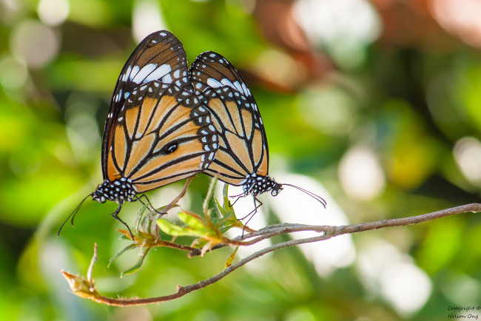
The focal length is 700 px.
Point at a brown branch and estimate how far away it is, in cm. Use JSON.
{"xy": [272, 230], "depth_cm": 22.8}
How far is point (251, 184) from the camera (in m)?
0.30
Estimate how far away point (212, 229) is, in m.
0.22
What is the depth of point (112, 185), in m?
0.30
